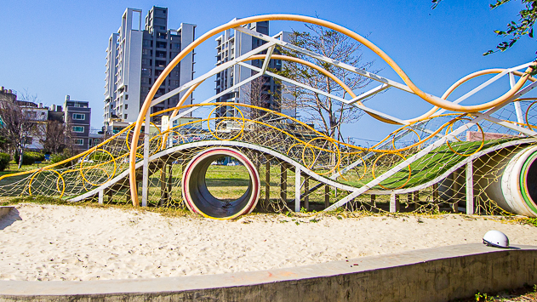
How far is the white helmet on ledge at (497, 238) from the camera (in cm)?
479.7
